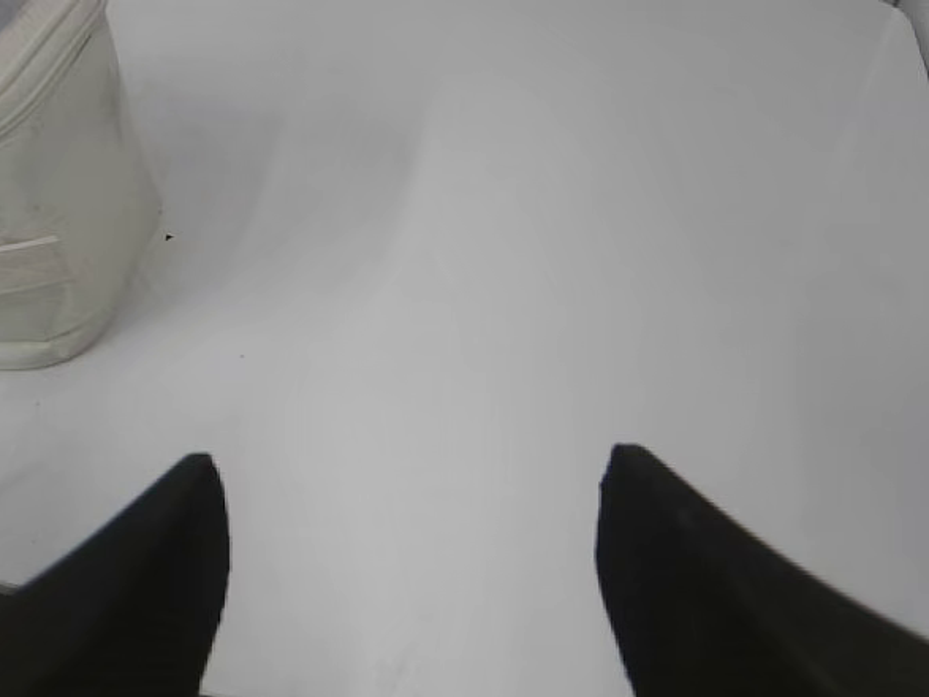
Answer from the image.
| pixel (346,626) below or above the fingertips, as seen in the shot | below |
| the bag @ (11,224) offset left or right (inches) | 6.0 left |
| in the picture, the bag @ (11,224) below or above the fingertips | above |
